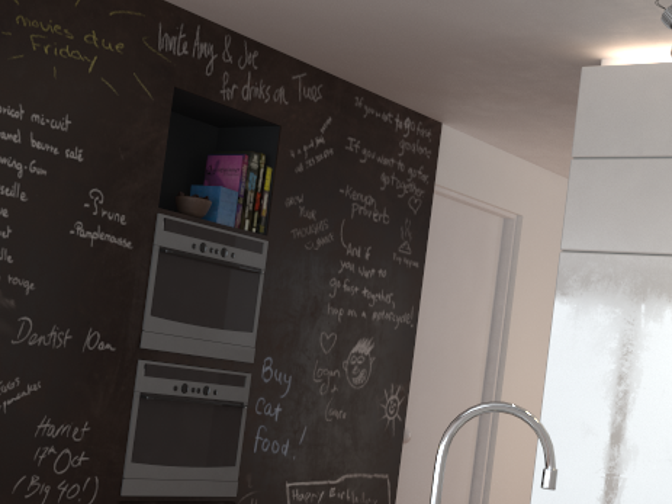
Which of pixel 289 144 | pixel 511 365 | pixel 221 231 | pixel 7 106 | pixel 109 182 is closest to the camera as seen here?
pixel 7 106

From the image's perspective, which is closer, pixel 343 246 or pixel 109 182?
pixel 109 182

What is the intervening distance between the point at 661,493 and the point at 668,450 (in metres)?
0.13

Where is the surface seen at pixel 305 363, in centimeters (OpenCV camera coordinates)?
(-12, 44, 507)

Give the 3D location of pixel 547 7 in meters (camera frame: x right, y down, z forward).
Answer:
(0.64, -0.74, 3.96)

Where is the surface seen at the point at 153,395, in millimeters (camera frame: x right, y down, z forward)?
(-629, 494, 4401)

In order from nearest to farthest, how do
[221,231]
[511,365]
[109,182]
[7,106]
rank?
1. [7,106]
2. [109,182]
3. [221,231]
4. [511,365]

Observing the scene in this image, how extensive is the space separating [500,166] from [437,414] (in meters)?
1.23

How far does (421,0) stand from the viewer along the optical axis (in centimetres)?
405

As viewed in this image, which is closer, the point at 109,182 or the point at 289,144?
the point at 109,182

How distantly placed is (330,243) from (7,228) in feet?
5.22

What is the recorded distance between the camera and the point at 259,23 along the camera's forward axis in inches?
179

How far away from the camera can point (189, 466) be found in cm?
456

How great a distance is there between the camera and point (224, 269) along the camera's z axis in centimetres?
467

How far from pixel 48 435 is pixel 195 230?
916mm

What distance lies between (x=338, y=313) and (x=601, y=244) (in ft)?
4.53

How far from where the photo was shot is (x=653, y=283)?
4042 millimetres

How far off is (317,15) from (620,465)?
5.82 ft

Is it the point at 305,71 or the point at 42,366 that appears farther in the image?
the point at 305,71

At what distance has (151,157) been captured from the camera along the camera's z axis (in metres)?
4.38

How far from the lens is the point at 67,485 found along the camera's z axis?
13.5 ft

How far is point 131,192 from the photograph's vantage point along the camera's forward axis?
170 inches

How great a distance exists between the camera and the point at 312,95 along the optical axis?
16.6 ft
